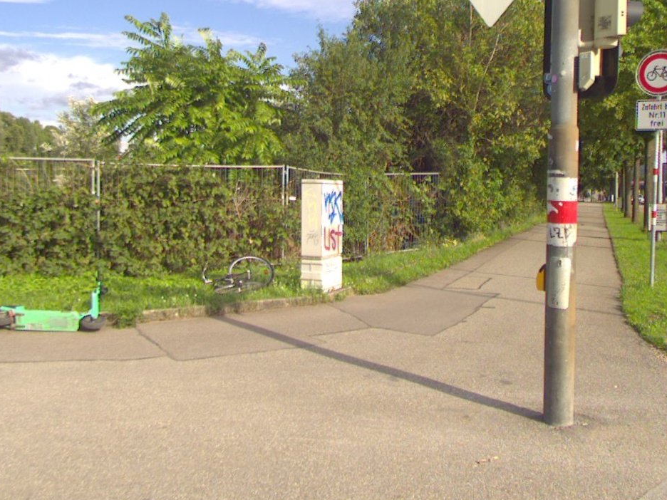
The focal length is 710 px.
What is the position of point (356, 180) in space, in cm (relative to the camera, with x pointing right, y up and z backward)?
(50, 147, -1540)

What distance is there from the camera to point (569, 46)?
1667 cm

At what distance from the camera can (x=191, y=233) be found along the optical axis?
1252 centimetres

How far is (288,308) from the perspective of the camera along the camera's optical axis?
8.58 m

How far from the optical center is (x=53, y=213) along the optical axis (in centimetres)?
1203

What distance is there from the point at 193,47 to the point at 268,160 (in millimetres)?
2536

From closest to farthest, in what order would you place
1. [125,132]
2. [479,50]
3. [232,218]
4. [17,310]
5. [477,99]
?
1. [17,310]
2. [232,218]
3. [125,132]
4. [479,50]
5. [477,99]

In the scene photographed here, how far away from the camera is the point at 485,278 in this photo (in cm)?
1182

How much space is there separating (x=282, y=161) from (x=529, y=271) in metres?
5.39

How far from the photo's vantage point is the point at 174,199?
484 inches

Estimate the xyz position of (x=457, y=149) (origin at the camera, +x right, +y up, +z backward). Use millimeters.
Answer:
(3187, 2472, -18095)

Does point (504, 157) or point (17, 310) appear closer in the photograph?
point (17, 310)

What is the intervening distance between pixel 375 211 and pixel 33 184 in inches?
300

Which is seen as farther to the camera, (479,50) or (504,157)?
(504,157)

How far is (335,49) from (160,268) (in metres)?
5.74

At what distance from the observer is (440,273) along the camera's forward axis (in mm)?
12429

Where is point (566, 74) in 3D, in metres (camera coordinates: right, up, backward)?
(5.85, 4.25, -17.68)

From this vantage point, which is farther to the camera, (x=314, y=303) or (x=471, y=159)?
(x=471, y=159)

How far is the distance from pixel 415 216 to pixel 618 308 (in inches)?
362

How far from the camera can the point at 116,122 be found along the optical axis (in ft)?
42.7

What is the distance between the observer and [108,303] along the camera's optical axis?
25.3 ft

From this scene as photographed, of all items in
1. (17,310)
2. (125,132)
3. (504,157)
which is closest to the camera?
(17,310)

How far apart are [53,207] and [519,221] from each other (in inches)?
797
